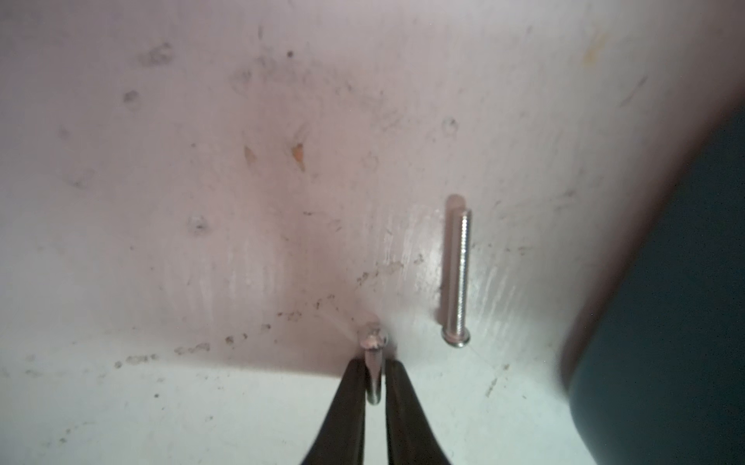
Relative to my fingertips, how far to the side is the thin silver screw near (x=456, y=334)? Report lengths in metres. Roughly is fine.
0.03 right
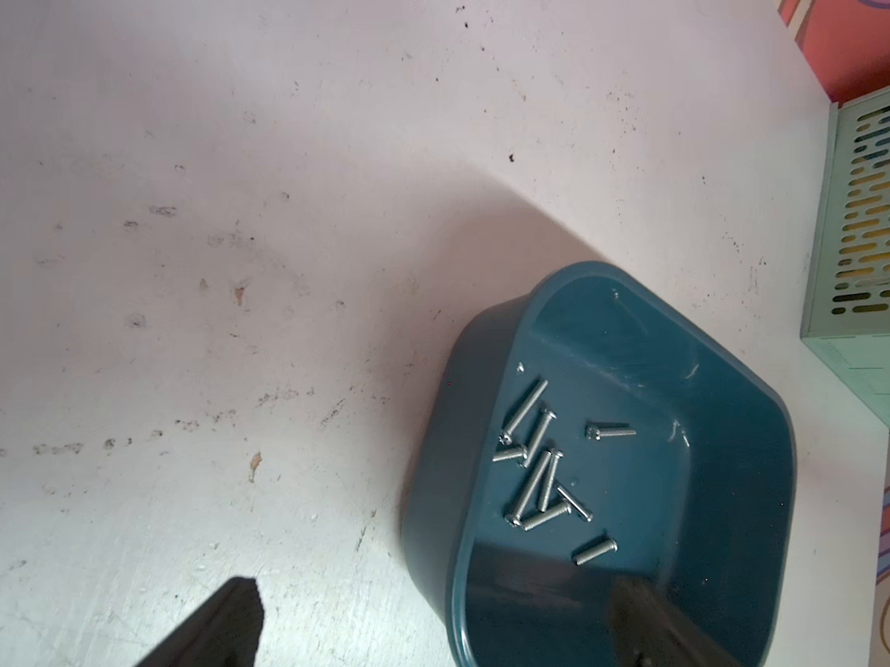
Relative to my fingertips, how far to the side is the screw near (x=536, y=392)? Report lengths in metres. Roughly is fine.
0.06 right
